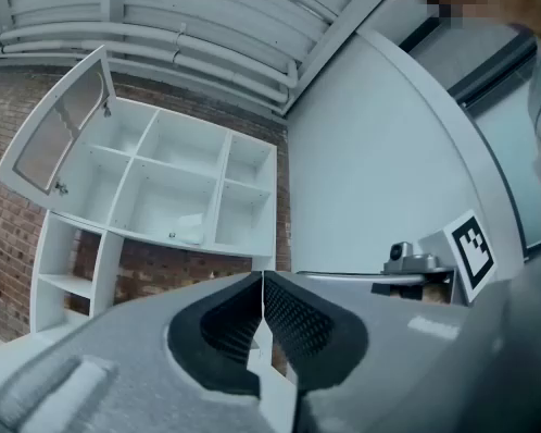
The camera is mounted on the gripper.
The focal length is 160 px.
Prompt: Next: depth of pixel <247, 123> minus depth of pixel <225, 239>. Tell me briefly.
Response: About 40.1 centimeters further away.

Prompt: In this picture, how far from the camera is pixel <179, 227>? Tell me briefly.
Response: About 62.1 centimeters from the camera.

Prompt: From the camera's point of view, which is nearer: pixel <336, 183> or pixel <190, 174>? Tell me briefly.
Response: Pixel <190, 174>, it seems.

